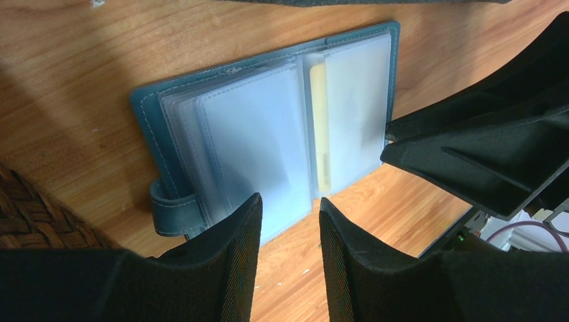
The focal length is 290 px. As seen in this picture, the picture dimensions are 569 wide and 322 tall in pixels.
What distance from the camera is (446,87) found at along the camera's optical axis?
25.1cm

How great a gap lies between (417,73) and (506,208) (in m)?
0.112

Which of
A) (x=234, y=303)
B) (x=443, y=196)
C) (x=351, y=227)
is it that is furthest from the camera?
(x=443, y=196)

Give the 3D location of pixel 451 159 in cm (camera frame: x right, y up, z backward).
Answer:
(9.6, 0.2, -17.1)

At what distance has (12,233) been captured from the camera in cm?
7.8

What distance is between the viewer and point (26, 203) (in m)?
0.095

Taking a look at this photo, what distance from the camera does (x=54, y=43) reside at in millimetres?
96

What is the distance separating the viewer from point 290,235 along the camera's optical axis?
21.0 centimetres

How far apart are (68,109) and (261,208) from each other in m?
0.086

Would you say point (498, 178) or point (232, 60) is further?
point (498, 178)

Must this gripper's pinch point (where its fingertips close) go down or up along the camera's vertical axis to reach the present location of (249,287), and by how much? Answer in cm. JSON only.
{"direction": "down", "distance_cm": 2.6}

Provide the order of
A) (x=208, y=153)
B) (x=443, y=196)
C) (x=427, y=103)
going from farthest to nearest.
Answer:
1. (x=443, y=196)
2. (x=427, y=103)
3. (x=208, y=153)

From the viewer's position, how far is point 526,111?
0.143m

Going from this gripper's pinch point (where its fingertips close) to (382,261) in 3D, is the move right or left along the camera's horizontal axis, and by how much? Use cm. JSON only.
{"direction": "right", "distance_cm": 2.2}

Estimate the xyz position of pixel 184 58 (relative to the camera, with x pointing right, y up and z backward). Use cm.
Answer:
(-4.4, 4.4, -12.1)

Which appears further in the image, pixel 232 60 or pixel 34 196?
pixel 232 60

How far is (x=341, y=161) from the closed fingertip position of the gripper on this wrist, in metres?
0.059

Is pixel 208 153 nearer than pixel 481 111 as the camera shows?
Yes

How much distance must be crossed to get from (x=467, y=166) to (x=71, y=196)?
202 millimetres

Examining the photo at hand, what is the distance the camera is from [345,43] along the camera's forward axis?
0.523 ft

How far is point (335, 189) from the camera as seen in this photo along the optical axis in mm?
199

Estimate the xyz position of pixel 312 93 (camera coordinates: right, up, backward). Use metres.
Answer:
(0.012, 0.038, -0.156)

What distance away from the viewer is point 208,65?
12.8cm

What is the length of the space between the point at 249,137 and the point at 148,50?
55 mm

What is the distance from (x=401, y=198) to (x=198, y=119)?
22.8cm

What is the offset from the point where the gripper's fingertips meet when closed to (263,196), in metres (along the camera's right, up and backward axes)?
(-0.014, 0.000, -0.011)

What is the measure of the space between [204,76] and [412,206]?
261mm
